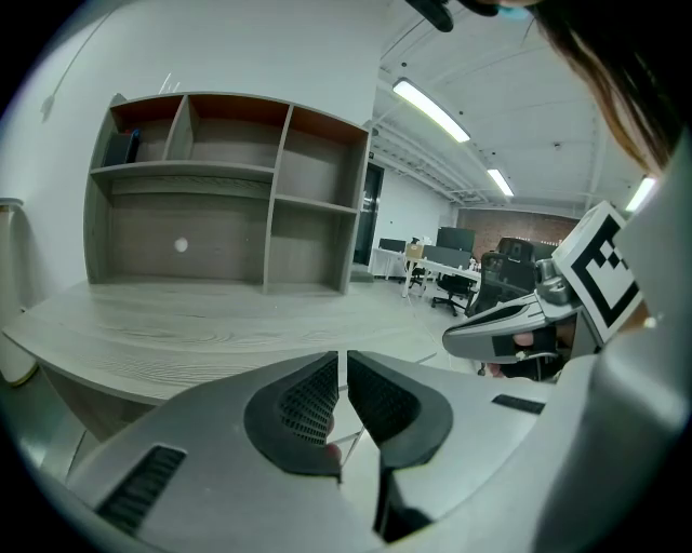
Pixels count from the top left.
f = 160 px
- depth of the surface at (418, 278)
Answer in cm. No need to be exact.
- It's about 363 cm away.
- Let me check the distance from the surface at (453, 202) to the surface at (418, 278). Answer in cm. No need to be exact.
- Just about 308 cm.
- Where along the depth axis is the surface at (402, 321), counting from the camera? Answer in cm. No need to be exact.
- About 40 cm.
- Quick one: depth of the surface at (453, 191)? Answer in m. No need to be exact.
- Roughly 3.79 m.
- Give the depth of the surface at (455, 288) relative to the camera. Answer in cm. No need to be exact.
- It's about 234 cm away.
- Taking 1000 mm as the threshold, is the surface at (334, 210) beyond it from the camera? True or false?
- False
